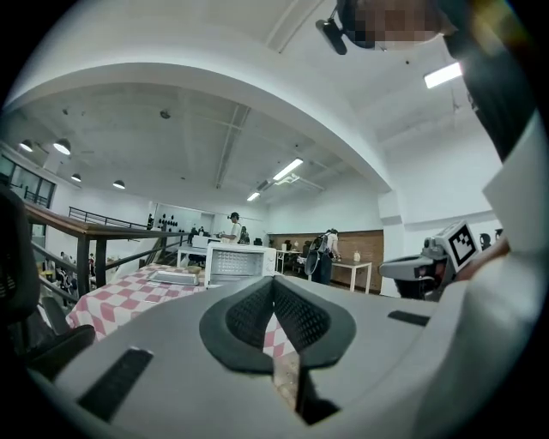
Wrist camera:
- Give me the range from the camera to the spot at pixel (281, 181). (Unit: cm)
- 366.9 cm or so.
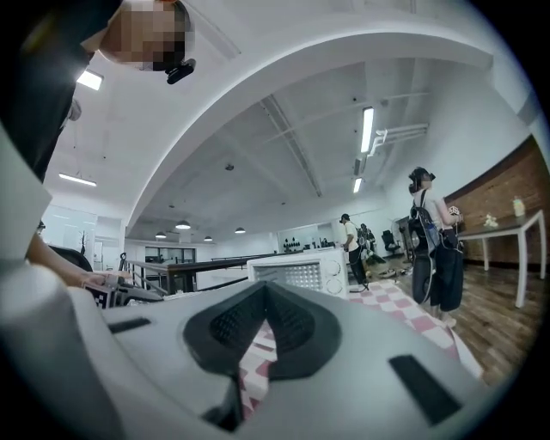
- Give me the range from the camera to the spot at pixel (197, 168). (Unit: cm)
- 328.5 cm or so.
